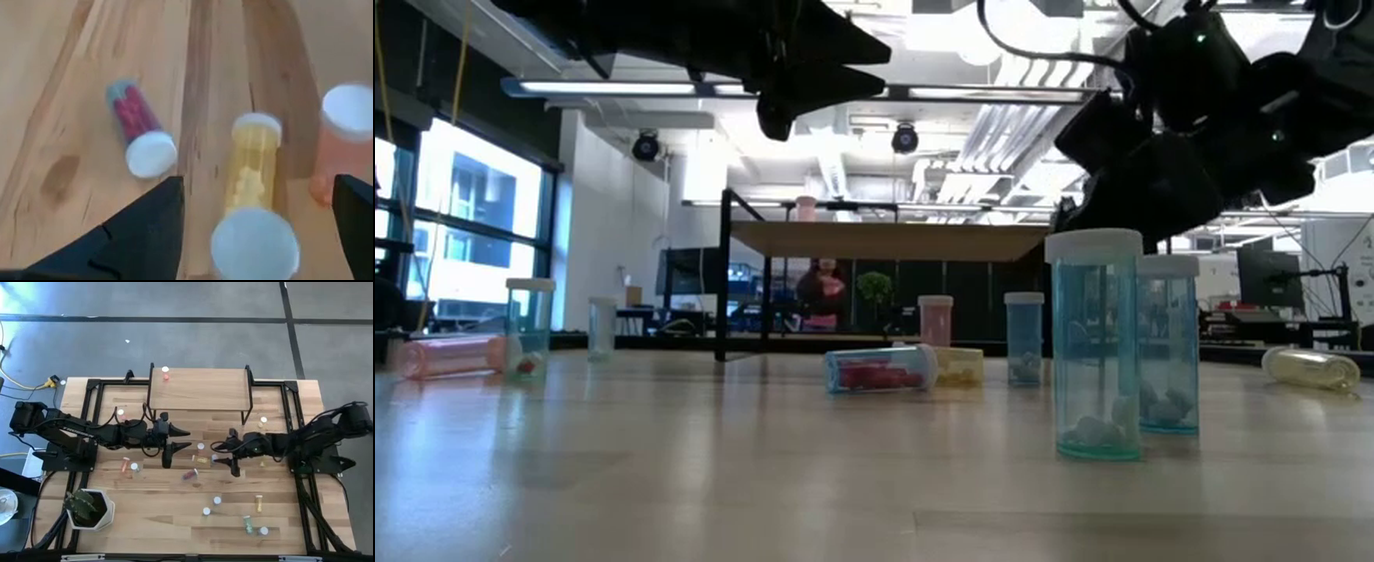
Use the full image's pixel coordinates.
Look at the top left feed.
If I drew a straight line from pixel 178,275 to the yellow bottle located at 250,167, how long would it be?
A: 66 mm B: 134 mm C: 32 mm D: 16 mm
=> A
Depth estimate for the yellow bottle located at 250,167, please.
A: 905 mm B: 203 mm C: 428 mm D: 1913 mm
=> B
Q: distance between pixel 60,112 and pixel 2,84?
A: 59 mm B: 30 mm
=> A
